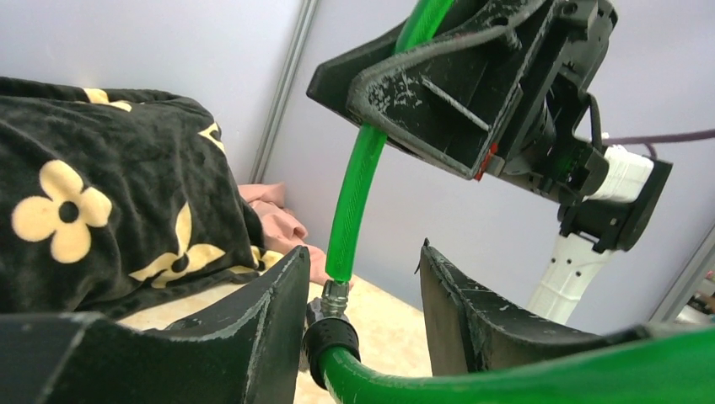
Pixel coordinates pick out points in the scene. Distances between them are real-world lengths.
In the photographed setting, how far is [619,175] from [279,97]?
2.744 feet

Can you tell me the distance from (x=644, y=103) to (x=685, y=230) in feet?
0.85

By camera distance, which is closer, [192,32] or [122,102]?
[122,102]

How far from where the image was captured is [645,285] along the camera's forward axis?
0.74 meters

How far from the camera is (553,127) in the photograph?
0.830 ft

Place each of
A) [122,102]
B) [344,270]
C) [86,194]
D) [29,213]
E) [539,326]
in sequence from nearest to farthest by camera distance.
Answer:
[539,326], [344,270], [29,213], [86,194], [122,102]

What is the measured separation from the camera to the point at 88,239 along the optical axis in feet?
1.41

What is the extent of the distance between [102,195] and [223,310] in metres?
0.47

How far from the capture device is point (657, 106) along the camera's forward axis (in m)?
0.67

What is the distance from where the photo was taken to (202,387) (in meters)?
0.06

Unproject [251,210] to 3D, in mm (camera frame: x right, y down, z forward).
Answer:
(-240, 19, 782)

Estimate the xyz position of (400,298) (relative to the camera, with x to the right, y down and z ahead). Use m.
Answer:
(0.096, 0.254, 0.959)

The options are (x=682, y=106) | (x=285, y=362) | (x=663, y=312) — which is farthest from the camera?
(x=663, y=312)

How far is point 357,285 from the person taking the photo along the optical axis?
87.0cm

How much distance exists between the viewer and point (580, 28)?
0.553 ft

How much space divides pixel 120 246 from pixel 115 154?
12.2 centimetres

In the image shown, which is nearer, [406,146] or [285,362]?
[285,362]

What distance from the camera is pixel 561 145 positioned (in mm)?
276

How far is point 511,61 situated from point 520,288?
792mm

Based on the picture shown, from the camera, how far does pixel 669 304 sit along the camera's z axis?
0.73 m

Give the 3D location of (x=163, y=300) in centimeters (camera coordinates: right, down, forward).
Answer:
(-31.6, 15.6, 57.4)

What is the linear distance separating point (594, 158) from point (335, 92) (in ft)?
0.75

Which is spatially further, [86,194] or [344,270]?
[86,194]
